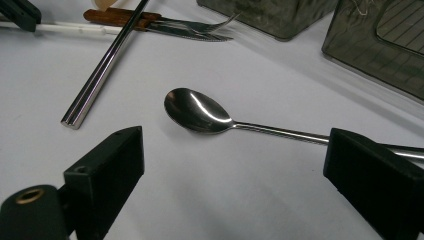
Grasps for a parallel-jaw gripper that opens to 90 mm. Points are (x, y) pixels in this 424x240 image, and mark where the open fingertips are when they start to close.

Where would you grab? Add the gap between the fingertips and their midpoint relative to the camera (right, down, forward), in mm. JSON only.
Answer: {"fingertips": [[177, 159], [204, 79]], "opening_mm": 77, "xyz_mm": [-14, -4, 163]}

